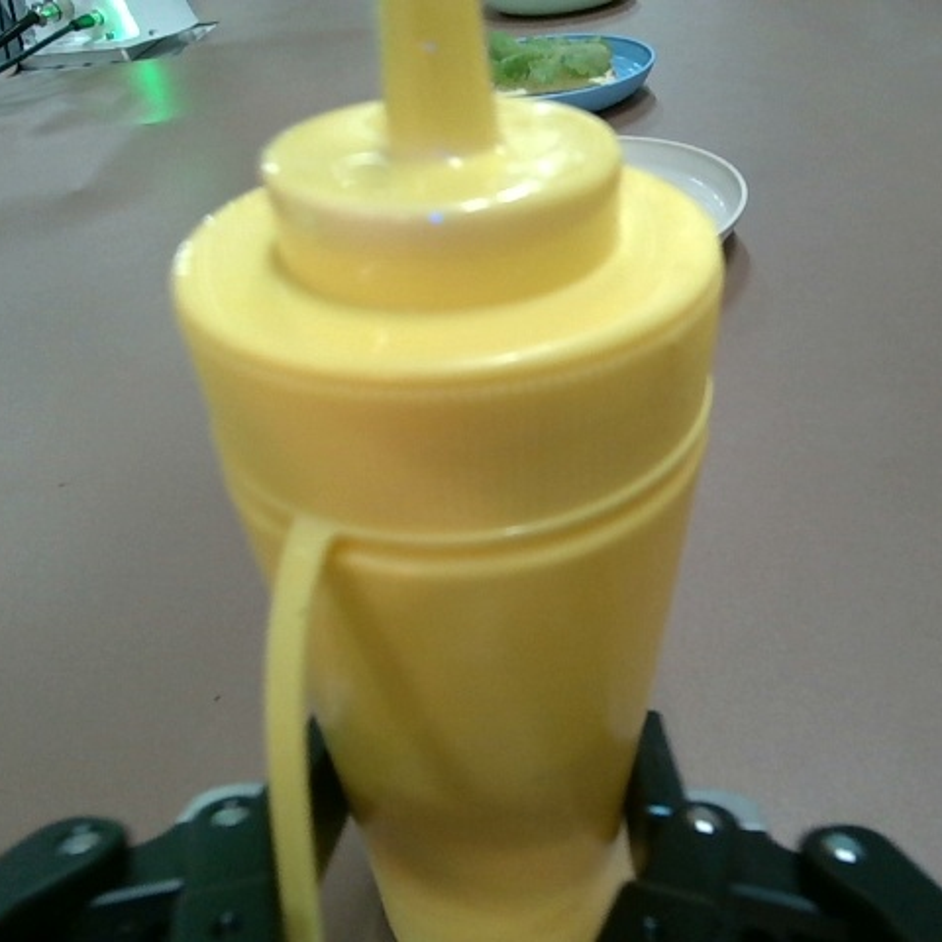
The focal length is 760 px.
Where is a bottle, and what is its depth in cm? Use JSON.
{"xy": [448, 324], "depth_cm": 6.7}
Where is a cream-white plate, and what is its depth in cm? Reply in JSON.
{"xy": [697, 171], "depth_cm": 47.0}
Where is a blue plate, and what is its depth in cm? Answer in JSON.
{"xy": [630, 57], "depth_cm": 67.4}
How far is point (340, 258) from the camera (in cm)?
6.8
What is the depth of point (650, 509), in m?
0.080
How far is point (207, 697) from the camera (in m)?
0.239
